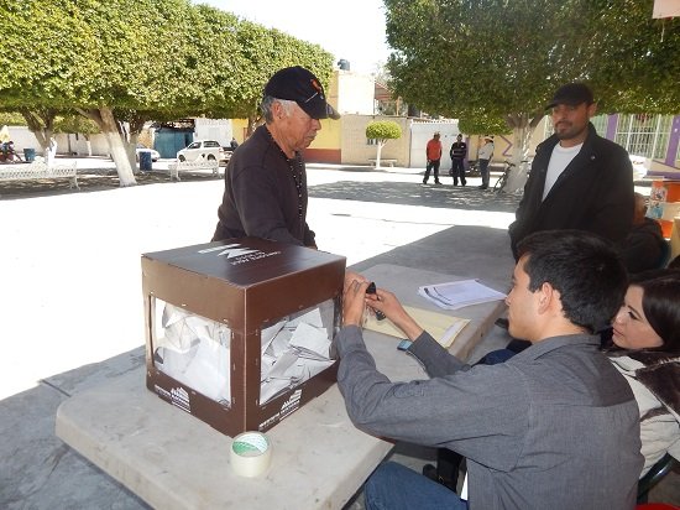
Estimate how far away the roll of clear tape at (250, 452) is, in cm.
112.0
